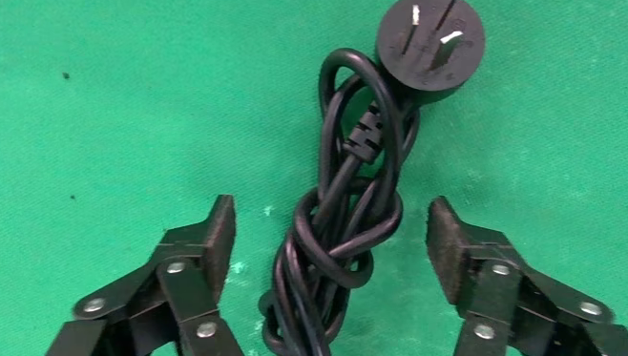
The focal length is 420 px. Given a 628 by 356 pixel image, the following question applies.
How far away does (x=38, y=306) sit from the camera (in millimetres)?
218

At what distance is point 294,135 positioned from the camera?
0.202 meters

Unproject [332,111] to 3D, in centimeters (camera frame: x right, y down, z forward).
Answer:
(0.7, -2.6, 16.6)

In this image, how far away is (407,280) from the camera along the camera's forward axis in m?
0.200

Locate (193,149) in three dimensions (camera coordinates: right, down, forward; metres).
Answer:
(-0.060, -0.014, 0.206)

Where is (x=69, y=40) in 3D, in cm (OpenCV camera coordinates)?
(-12.0, -6.7, 20.3)

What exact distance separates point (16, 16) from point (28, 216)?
0.100 m

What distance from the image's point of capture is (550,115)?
0.631 feet

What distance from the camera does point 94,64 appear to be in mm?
204

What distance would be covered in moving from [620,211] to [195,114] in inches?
8.14

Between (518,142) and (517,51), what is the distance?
1.62 inches

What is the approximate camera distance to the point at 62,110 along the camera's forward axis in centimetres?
20.7

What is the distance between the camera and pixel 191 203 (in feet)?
0.685

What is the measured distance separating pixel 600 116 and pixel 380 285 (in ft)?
0.417

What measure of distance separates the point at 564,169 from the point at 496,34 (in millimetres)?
69

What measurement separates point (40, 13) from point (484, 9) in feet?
0.687

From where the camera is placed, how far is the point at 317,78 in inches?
7.81

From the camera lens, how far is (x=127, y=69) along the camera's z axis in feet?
0.667
